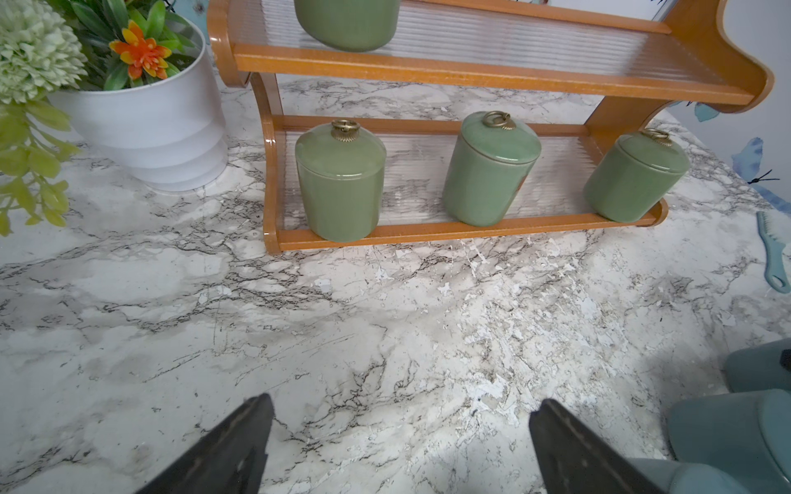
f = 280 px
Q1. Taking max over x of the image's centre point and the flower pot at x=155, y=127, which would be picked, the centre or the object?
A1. the centre

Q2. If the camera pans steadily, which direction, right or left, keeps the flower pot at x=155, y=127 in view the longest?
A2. left

